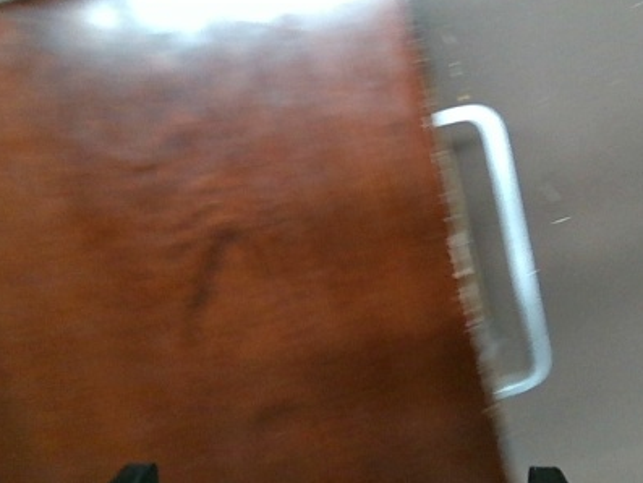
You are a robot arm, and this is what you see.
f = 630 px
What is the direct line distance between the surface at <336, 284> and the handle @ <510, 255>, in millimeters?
Roughly 245 millimeters.

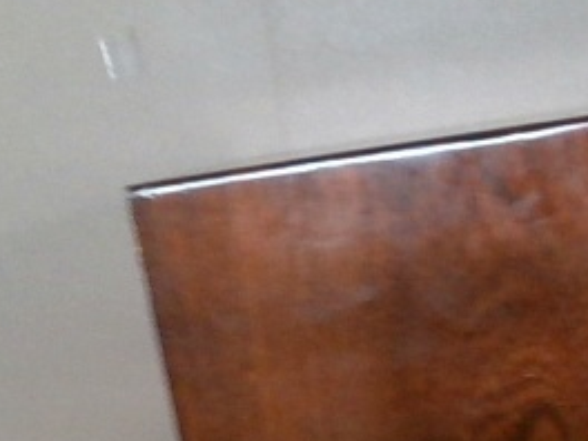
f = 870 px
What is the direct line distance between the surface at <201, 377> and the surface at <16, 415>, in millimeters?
Roughly 298 millimeters.

